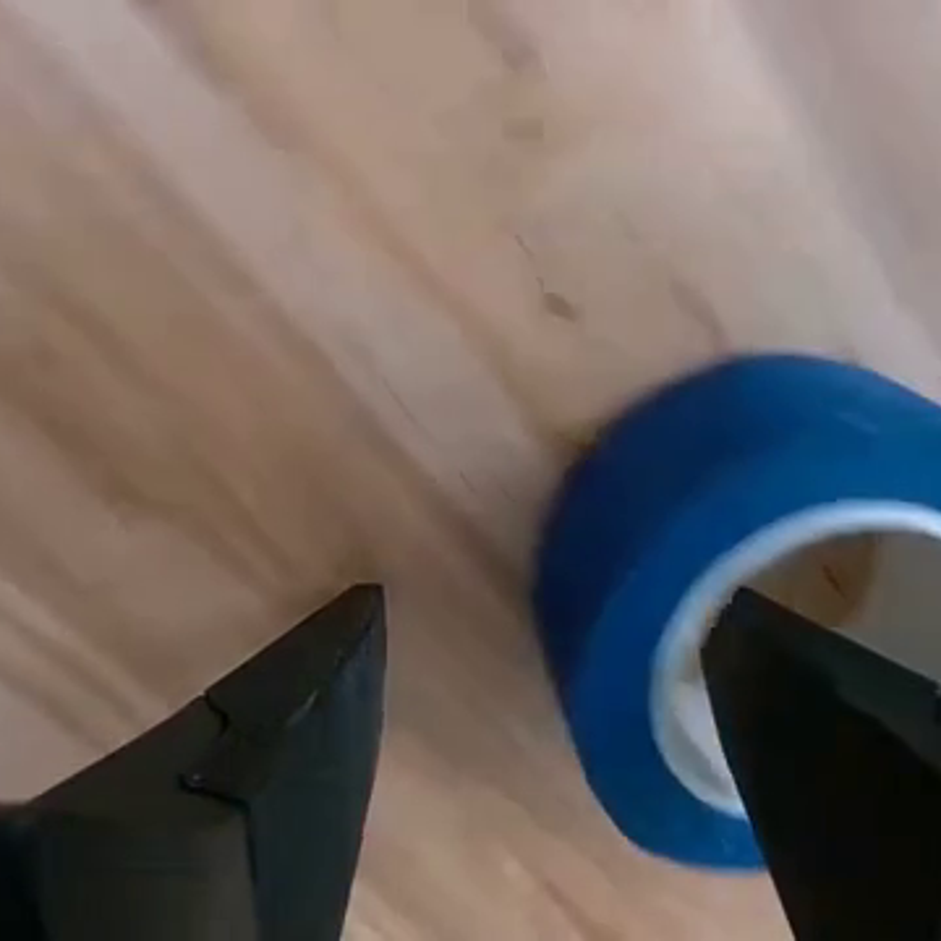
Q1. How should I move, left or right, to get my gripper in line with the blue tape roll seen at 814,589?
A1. Right

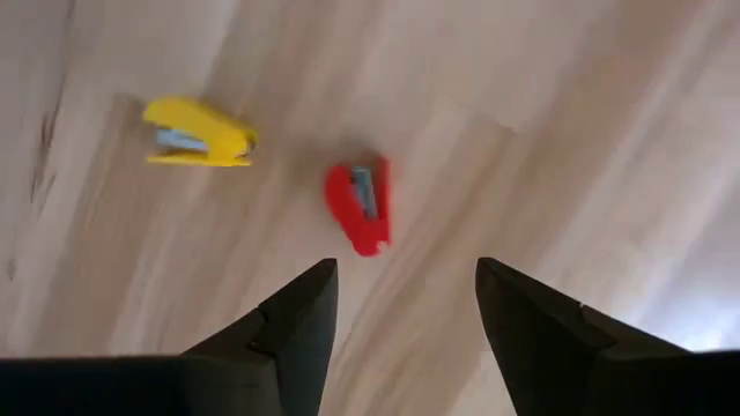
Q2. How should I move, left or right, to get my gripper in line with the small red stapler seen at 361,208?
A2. Left

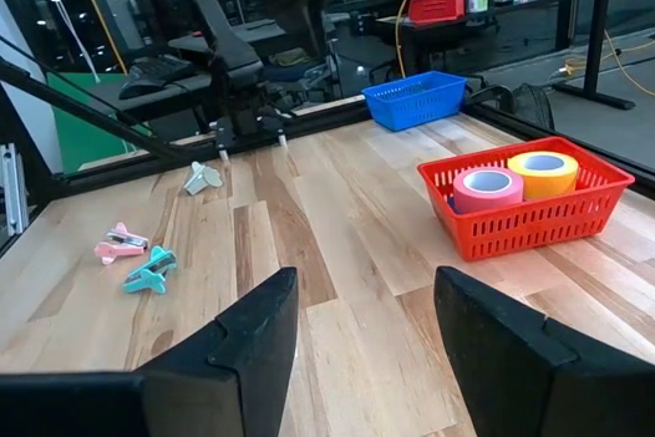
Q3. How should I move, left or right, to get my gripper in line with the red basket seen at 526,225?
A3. Right

